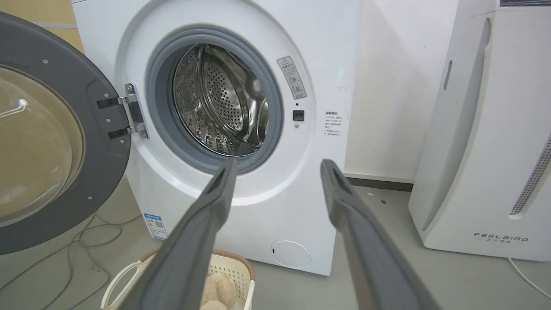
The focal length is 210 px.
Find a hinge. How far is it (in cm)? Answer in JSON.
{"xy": [129, 100], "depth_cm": 50.0}
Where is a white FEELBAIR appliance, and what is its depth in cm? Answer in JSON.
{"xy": [481, 199], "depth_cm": 53.9}
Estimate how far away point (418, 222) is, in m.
0.725
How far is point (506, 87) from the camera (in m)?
0.422
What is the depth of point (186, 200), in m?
0.593
